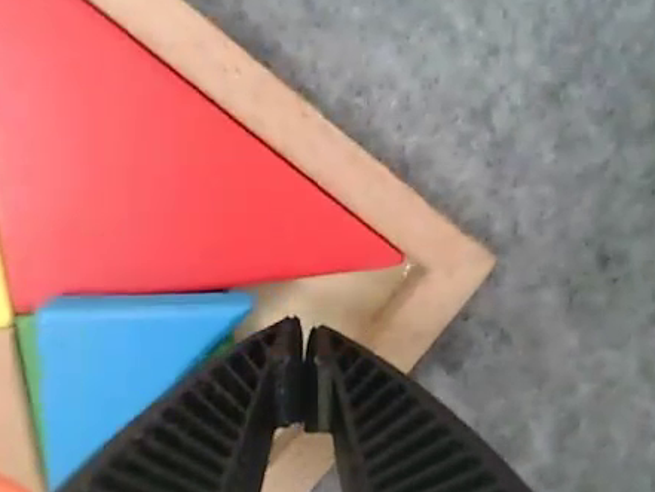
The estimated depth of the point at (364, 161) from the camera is 12.4 cm.
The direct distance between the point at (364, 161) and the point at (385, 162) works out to 0.9 cm.
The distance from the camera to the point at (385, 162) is 13.2 cm.
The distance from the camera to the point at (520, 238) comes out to 13.8 cm.
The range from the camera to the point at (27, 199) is 11.9 cm.
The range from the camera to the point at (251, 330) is 13.6 cm.
